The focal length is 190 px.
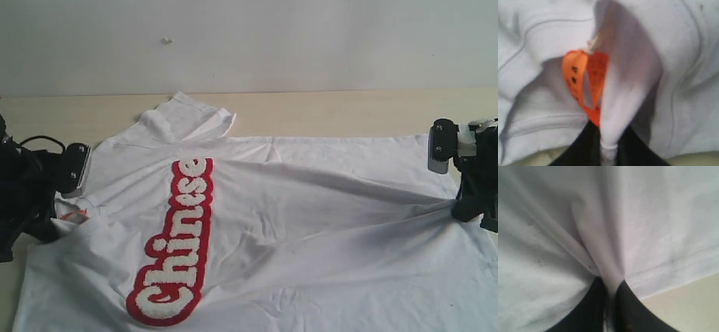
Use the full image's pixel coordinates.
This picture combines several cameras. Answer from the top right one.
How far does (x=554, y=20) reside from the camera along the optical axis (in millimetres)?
107

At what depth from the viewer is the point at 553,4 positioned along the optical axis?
10.9cm

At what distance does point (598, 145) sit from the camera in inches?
3.19

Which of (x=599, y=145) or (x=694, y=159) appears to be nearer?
(x=599, y=145)

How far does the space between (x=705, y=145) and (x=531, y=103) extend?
0.371 feet

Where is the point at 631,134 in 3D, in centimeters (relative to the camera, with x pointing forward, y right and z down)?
(9.0, 1.1, 2.3)

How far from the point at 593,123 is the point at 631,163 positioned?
1.41 inches

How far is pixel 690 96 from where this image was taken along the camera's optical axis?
115 mm

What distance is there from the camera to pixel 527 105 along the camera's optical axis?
0.129m

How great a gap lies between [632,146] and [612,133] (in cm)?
1.3

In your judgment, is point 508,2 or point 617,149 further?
point 508,2

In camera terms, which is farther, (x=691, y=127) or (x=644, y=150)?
(x=691, y=127)

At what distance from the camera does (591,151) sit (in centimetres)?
7.6

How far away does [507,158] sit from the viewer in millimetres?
134

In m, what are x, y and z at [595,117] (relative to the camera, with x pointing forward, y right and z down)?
(0.103, -0.007, 0.018)

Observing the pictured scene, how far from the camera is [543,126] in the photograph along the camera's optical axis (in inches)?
5.15
